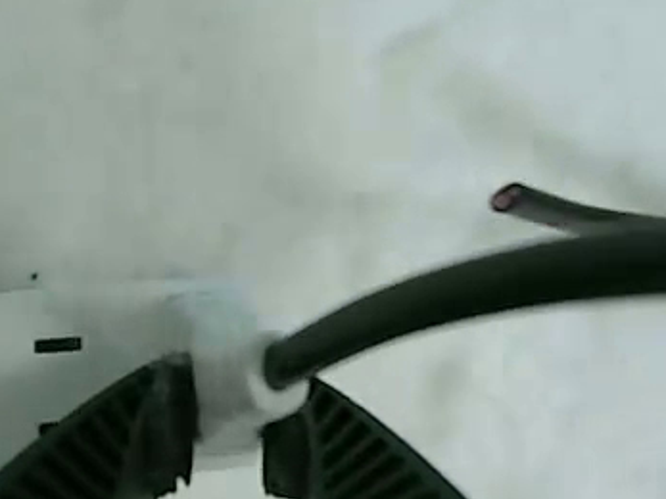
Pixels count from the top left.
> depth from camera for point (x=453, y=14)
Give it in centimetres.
Approximately 14.8 cm.
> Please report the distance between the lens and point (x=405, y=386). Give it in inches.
Roughly 5.9 in from the viewpoint.
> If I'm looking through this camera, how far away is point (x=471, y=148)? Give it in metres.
Estimated at 0.149 m.
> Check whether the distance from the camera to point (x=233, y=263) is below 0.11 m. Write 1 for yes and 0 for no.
0
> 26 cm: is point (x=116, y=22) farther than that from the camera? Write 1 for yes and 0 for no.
0
